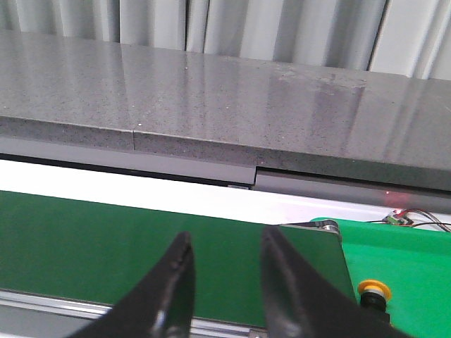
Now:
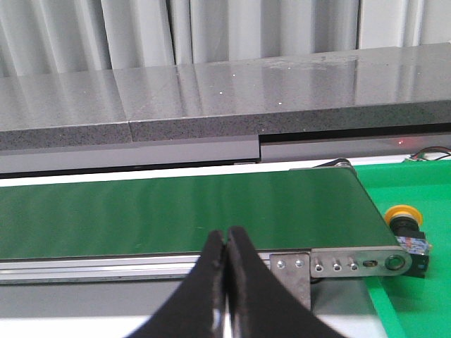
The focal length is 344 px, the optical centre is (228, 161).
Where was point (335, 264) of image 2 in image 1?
out of view
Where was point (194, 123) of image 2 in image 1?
[197, 144]
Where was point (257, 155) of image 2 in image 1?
[252, 182]
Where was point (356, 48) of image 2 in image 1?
[368, 67]
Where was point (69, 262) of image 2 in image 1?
[65, 302]
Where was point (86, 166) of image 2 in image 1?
[84, 162]
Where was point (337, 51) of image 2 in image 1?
[348, 69]
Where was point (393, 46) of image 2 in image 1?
[403, 74]
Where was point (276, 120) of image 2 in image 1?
[276, 156]
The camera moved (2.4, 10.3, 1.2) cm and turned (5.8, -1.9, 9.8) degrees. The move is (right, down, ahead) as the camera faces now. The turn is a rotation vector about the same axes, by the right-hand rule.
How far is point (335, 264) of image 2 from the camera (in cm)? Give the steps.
Same point in image 1: out of view, so can't triangulate
Depth ~ 28.2 cm
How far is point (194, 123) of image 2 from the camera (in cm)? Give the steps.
Same point in image 1: (197, 144)
Lens distortion: small
With the camera's turn undone = (197, 144) rotated by (-5.8, 1.9, -9.8) degrees = (209, 183)
Parallax in y = 183 - 123 = 60 px
Pixels from centre = 183 - 161 = 22 px
Depth = (focal length * move down - pixels from centre * move ahead) / parallax = (344 * 10.3 - 22 * 1.2) / 60 = (3543.2 - 26.4) / 60 = 3516.8 / 60 = 58.6 cm
